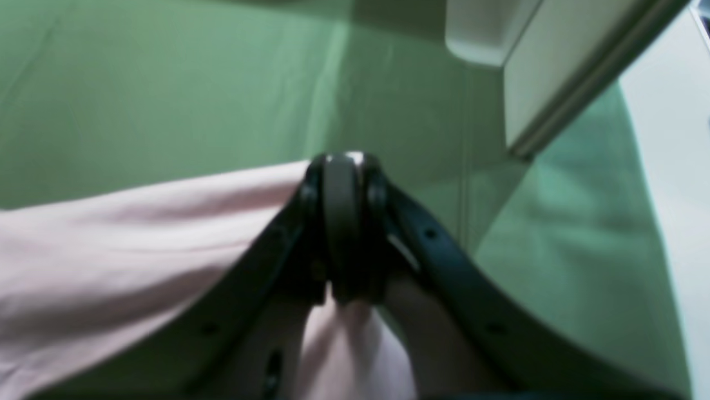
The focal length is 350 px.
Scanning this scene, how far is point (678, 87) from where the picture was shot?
37.0 cm

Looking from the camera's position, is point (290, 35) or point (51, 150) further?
point (290, 35)

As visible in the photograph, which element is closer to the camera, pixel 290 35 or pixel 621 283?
pixel 621 283

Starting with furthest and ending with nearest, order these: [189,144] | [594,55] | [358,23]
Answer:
[358,23]
[189,144]
[594,55]

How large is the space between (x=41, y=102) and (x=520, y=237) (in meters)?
0.40

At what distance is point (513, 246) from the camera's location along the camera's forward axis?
0.903 ft

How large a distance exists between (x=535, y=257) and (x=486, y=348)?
0.822ft

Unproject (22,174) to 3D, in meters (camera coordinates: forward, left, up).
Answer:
(0.262, 0.249, 0.019)

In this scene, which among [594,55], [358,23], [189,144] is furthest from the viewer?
[358,23]

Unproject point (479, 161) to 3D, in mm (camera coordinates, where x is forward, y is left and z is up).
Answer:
(306, -108, 33)

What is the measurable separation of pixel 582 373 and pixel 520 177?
0.28m

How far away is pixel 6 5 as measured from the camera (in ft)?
1.06

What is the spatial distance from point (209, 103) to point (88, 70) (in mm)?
109

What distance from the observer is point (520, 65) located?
0.32 metres

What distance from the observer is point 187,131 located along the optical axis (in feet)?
0.95

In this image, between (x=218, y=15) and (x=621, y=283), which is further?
(x=218, y=15)

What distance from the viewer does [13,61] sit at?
0.982 feet

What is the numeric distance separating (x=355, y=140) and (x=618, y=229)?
228 millimetres

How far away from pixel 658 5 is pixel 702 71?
308 mm

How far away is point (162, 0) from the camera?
0.35 metres

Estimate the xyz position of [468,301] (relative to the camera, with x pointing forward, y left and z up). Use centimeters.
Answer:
(6.3, -2.0, -1.8)

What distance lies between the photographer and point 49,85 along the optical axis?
29.4 centimetres

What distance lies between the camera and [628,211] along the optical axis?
29.6 centimetres
